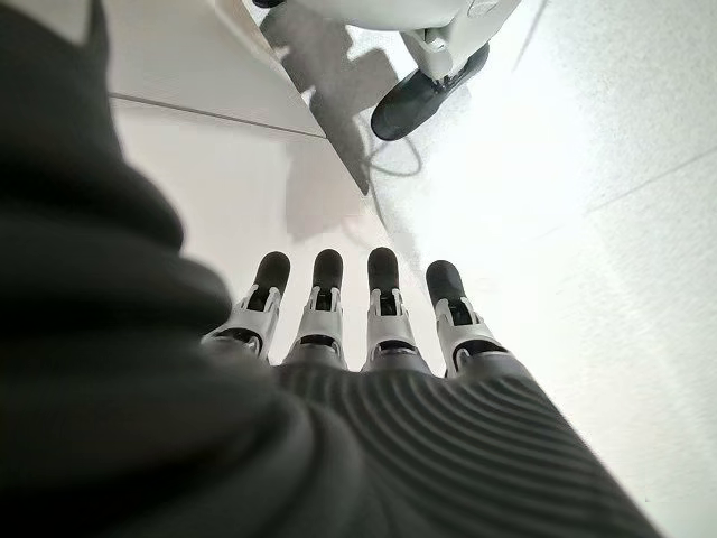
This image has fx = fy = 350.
<question>Which object lies further away from the lens, the point at x=626, y=410 or the point at x=679, y=94? Format: JSON</question>
<answer>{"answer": "point at x=626, y=410"}</answer>
<question>How far away from the viewer does the point at x=238, y=158 sit in meters? Format: JSON</question>
<answer>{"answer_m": 0.270}</answer>
<question>Depth of the point at x=517, y=186 from the viewer in meters? Format: JSON</question>
<answer>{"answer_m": 0.571}</answer>
